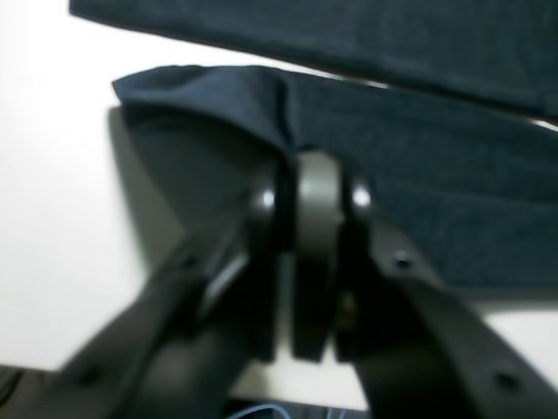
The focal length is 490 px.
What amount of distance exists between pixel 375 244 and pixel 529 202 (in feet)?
0.435

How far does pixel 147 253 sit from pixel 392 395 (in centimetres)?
9.3

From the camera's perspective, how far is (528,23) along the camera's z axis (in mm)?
232

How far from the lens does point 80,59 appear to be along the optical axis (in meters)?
0.164

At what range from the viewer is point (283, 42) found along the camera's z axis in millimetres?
188

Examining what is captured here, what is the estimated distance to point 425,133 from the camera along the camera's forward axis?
0.635 ft

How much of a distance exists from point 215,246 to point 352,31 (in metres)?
0.141

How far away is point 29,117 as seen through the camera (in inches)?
6.04

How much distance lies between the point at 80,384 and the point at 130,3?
14.9cm

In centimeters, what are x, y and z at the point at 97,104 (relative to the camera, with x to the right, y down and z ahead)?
(-5.8, -3.3, 16.1)

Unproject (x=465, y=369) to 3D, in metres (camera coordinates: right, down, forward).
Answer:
(0.023, 0.020, 0.060)

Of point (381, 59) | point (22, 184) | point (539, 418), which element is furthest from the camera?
point (381, 59)

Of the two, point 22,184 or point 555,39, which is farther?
point 555,39

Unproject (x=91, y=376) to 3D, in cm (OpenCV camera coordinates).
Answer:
(-2.3, 2.1, 6.2)

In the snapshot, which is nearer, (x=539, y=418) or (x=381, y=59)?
(x=539, y=418)

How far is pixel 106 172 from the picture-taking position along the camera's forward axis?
0.155 metres

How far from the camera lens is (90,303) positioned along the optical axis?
0.464ft

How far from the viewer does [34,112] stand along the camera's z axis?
0.154 meters

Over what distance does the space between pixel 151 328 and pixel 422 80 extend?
0.169 meters

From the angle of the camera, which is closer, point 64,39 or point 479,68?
point 64,39

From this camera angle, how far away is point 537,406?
0.055 metres

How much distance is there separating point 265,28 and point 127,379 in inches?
6.12

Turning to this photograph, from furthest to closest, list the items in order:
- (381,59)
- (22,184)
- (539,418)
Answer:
(381,59) > (22,184) > (539,418)
